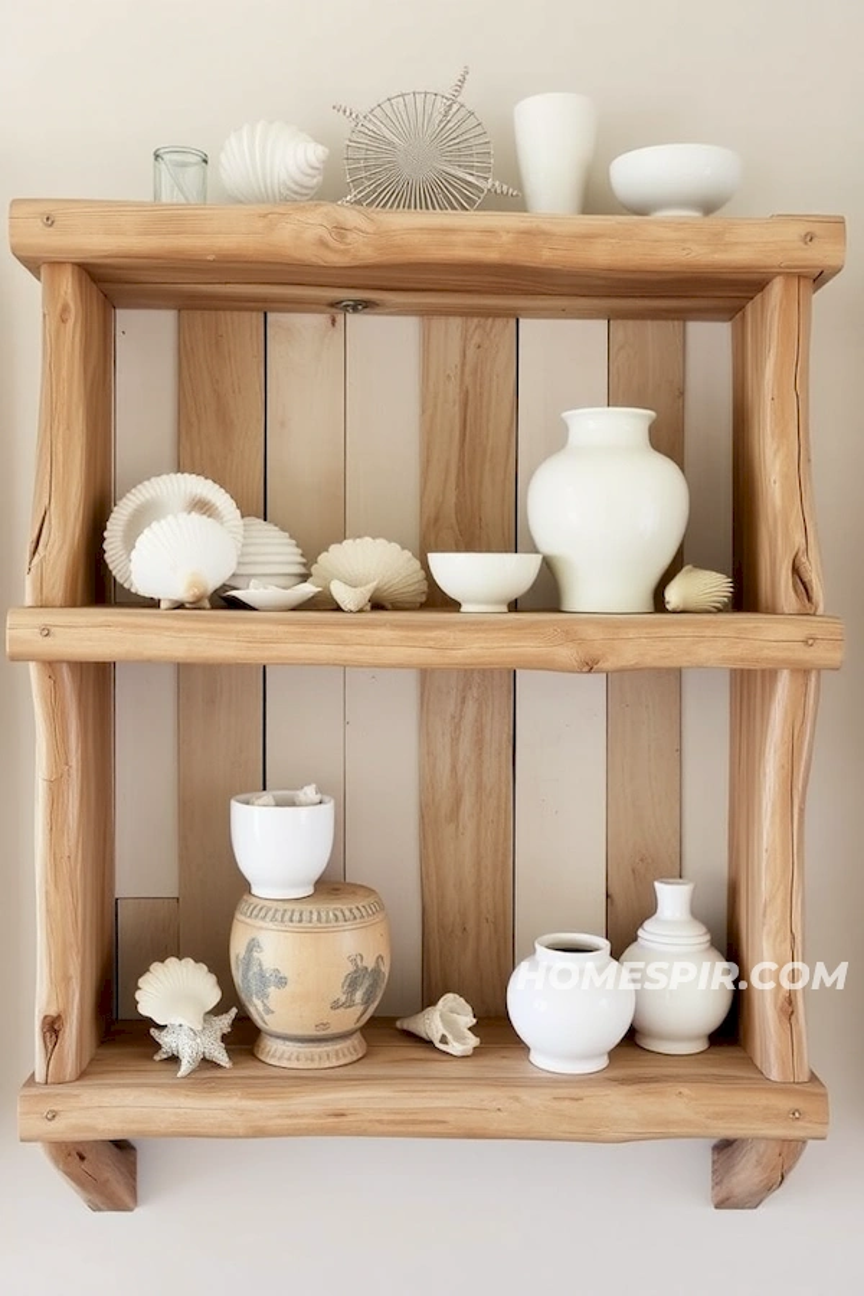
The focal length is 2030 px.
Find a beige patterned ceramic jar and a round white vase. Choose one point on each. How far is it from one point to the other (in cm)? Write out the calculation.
Beige patterned ceramic jar: at (311, 972), depth ≈ 191.5 cm
Round white vase: at (608, 511), depth ≈ 192.3 cm
Difference in the image plane ≈ 51.8 cm
Depth difference = 192.3 - 191.5 = 0.8 cm
Distance = sqrt(difference in the image plane^2 + depth difference^2) = sqrt(51.8^2 + 0.8^2) = 51.8 cm
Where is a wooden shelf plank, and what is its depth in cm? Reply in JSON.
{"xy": [419, 257], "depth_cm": 186.1}
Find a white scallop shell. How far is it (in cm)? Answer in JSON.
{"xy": [164, 506], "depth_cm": 197.4}
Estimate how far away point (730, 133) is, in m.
2.093
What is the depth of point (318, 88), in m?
2.072
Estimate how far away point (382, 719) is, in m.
2.096
